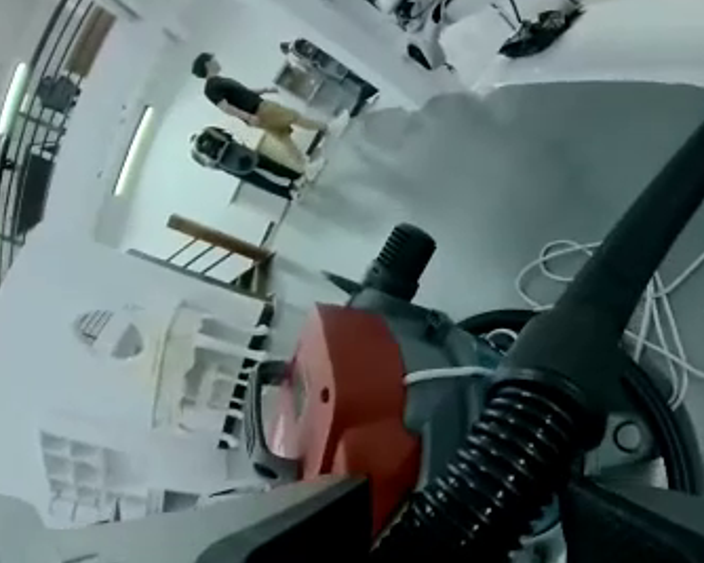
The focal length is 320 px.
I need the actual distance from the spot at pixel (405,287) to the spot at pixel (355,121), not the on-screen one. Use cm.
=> 312.3 cm
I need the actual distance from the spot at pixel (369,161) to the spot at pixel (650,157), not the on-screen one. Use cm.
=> 167.5 cm
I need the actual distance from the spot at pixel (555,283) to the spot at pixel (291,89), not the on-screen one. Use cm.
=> 497.0 cm
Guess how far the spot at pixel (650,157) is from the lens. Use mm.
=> 404 mm
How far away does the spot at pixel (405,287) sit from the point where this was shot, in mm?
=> 316 mm
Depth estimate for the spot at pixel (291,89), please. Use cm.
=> 446.6 cm
